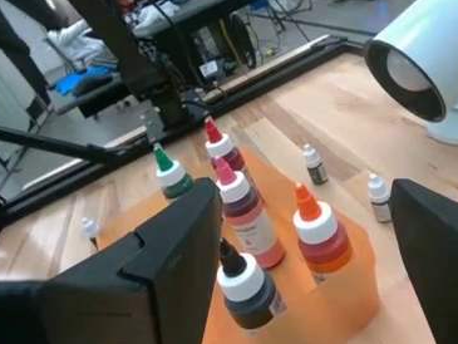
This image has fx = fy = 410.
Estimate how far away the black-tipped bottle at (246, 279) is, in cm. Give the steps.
Real size ~ 2.8 cm
Edges: (224, 294), (262, 270)
Apparent size = sqrt((262 - 224)**2 + (294 - 270)**2) = 45 px
Distance = focal length * real size / apparent size = 410 * 2.8 / 45 = 25.5 cm
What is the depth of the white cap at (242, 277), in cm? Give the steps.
Real size ~ 2.6 cm
Edges: (222, 289), (259, 268)
Apparent size = sqrt((259 - 222)**2 + (289 - 268)**2) = 43 px
Distance = focal length * real size / apparent size = 410 * 2.6 / 43 = 24.8 cm
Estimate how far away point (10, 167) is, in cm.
347.3
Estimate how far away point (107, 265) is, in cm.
6.2
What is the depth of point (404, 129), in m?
0.50
